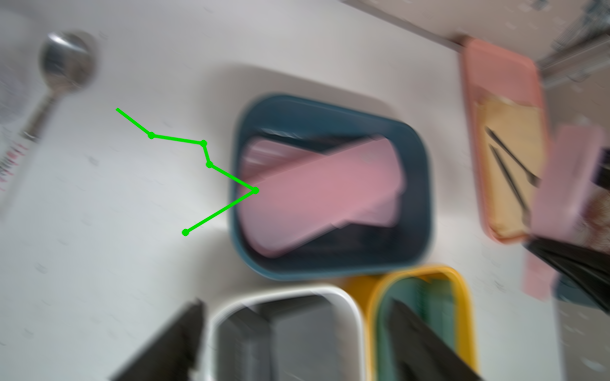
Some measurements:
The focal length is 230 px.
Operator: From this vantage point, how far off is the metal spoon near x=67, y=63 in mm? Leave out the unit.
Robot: 192
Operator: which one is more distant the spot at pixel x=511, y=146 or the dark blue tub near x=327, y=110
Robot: spot at pixel x=511, y=146
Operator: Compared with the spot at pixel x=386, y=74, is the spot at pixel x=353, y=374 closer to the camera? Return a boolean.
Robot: true
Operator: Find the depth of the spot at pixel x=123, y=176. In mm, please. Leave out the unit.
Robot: 218
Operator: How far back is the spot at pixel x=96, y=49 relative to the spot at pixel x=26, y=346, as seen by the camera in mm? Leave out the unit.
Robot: 35
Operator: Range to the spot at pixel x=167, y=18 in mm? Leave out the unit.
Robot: 246
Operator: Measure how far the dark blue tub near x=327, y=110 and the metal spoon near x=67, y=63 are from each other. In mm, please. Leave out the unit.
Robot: 245
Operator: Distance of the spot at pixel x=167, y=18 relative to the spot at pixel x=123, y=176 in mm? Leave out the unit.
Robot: 173
